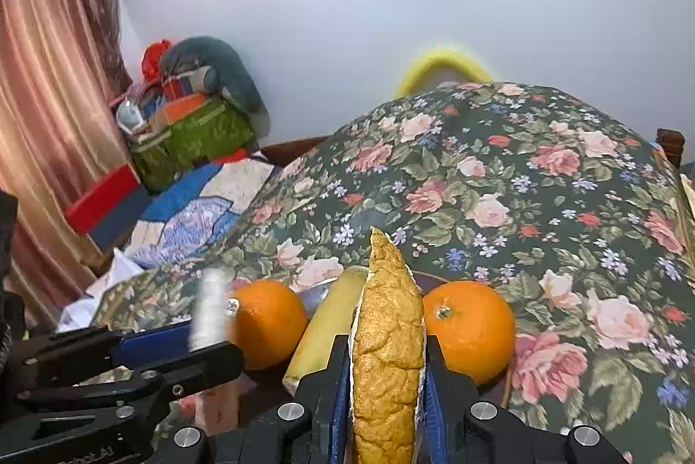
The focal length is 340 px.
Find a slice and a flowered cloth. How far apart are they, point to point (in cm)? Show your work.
Slice: at (390, 330), depth ≈ 9.6 cm
Flowered cloth: at (522, 191), depth ≈ 33.5 cm
Gap in the image plane ≈ 17.5 cm
Depth gap = 33.5 - 9.6 = 23.9 cm
Total distance = √(gap in the image plane² + depth gap²) = √(17.5² + 23.9²) = 29.6 cm
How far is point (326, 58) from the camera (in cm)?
124.3
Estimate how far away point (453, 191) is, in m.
0.346
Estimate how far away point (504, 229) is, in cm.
30.8
